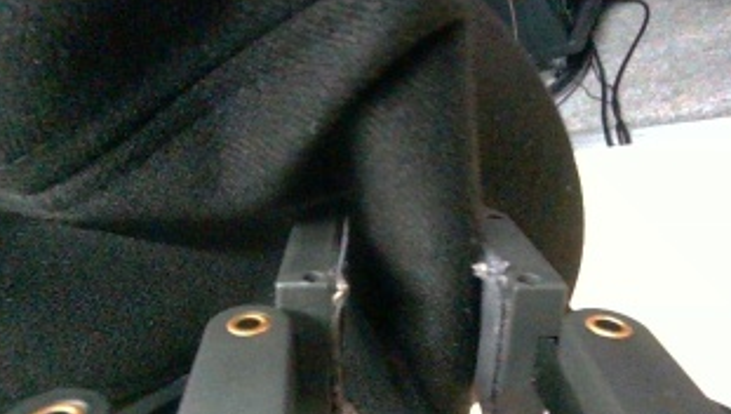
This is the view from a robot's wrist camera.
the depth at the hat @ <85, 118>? Looks like 98 millimetres.
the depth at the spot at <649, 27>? Looks like 1543 millimetres.
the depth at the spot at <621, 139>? Looks like 1326 millimetres.
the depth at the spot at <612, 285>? Looks like 398 millimetres.
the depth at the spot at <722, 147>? Looks like 416 millimetres.
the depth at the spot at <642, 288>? Looks like 380 millimetres.
